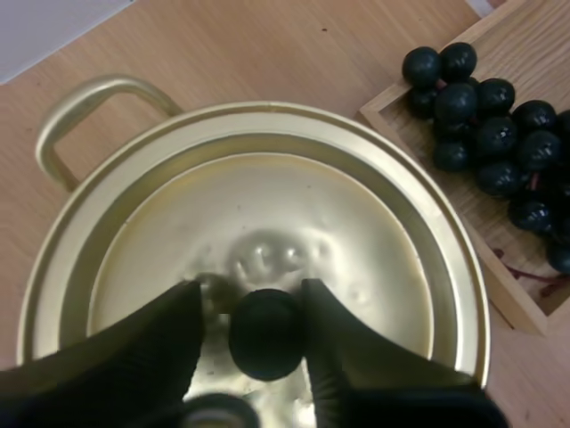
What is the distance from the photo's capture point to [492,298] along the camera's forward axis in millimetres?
206

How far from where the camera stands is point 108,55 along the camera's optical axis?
21.5cm

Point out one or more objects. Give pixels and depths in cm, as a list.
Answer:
- black knob [265,334]: 11.2 cm

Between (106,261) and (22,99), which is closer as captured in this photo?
(106,261)

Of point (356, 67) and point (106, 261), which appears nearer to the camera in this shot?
point (106, 261)

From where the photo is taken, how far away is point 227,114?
13.4 centimetres

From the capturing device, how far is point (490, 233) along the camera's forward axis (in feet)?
0.675

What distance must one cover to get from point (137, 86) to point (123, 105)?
0.336ft

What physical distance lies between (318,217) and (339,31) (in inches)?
6.06

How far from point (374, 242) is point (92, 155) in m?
0.174

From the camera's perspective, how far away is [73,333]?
126 millimetres

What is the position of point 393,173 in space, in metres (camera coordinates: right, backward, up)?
(0.041, -0.139, 0.016)

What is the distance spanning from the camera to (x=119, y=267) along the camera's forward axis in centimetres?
13.1

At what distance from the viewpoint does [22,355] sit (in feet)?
0.391

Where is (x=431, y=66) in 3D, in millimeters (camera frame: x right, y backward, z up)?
(74, -181, 77)

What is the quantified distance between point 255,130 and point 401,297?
8.6 cm

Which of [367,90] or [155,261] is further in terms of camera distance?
[367,90]

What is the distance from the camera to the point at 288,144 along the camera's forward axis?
13.8 cm
